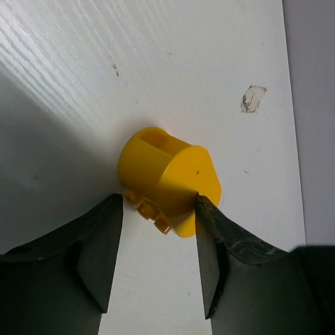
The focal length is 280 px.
Q: how far past point (229,235) is point (154,38), depth-wise
Tell me briefly.
A: The gap is 4 cm.
Q: Please tell me the depth of the round orange lego at (166,174) as seen from the camera. Tell me briefly.
A: 12 cm, roughly.
Q: What's the camera depth reading for point (186,191)? Tell me briefly.
A: Roughly 14 cm.
Q: Between the round orange lego at (166,174) and point (310,186), how far is it? Tell me briefly.
A: The distance is about 32 cm.
Q: how far is point (229,235) from point (53,53) in real life
Tell me briefly.
A: Straight line: 9 cm.
Q: Point (179,129) further away than point (77,87)? (yes/no)
A: Yes.
Q: Depth-wise, which is further back, point (310,186) or point (53,53)? Tell me briefly.
A: That would be point (310,186).
Q: Can you estimate how far point (77,87) is from point (186,191)? Tell me briefly.
A: Looks like 7 cm.
